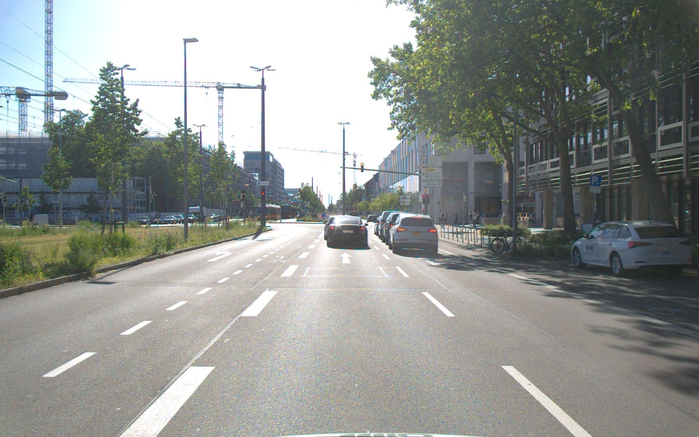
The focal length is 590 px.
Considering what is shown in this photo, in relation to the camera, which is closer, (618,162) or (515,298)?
(515,298)

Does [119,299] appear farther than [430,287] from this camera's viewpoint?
No

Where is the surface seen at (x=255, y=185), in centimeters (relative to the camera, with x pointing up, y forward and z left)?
(260, 5524, 937)

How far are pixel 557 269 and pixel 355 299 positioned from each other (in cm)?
1012

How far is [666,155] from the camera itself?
29401 millimetres

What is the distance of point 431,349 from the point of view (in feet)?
22.4

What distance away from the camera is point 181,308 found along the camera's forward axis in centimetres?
952

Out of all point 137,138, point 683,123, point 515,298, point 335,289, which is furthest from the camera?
point 683,123

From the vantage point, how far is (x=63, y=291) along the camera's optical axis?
11.5 metres

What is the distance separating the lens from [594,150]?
36.9 meters

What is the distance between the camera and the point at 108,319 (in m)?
8.58

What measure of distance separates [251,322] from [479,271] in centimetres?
1028

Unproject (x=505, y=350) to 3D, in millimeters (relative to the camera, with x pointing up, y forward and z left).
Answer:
(-1475, 6718, -1712)

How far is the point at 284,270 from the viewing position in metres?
16.5

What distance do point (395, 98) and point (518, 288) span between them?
72.3ft

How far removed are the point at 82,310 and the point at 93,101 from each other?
12.5 m

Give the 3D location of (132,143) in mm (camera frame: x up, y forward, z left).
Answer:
(2283, 19763, 7478)

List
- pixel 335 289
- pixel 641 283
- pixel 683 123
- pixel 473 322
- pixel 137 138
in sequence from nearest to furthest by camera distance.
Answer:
pixel 473 322, pixel 335 289, pixel 641 283, pixel 137 138, pixel 683 123

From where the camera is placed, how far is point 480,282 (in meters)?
13.9

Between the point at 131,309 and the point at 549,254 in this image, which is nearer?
the point at 131,309

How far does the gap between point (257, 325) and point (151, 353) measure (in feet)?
6.28

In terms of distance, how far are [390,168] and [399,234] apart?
31816 millimetres

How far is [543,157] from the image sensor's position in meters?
49.5
